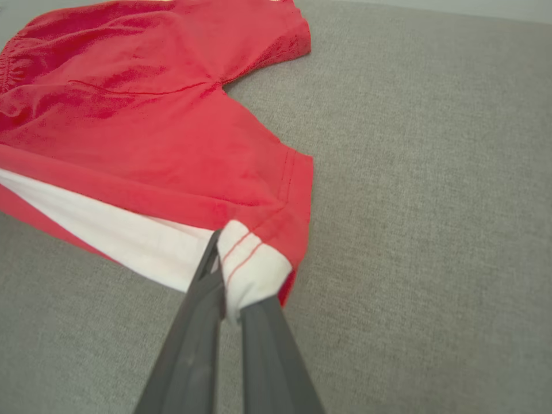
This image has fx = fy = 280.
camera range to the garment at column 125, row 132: 229 millimeters.
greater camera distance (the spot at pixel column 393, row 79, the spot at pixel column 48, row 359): The spot at pixel column 393, row 79.
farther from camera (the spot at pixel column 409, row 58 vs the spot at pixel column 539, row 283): The spot at pixel column 409, row 58.
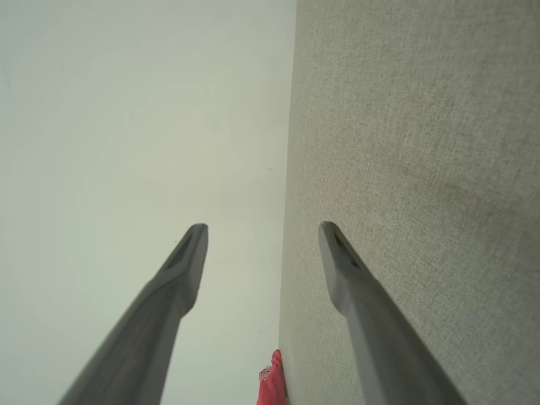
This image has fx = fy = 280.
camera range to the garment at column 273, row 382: 548 millimeters.
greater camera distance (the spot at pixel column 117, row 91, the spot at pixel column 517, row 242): The spot at pixel column 117, row 91.
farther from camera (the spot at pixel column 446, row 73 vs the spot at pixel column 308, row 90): The spot at pixel column 308, row 90.
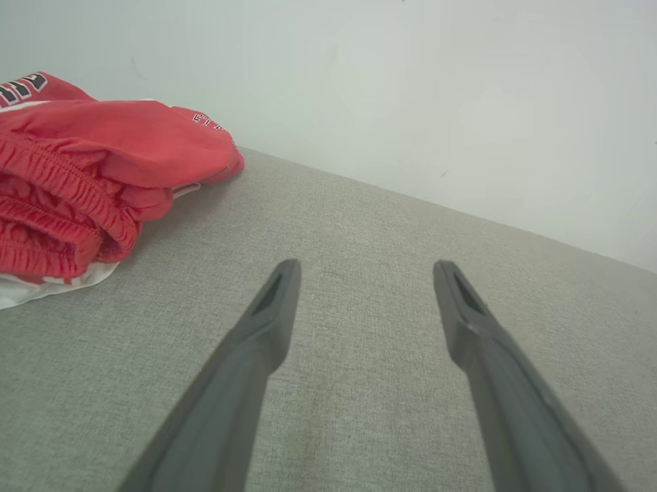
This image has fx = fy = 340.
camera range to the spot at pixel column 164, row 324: 213 millimeters.
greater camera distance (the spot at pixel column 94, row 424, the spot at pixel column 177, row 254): The spot at pixel column 177, row 254.
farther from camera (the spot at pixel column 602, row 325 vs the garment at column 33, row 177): The spot at pixel column 602, row 325.
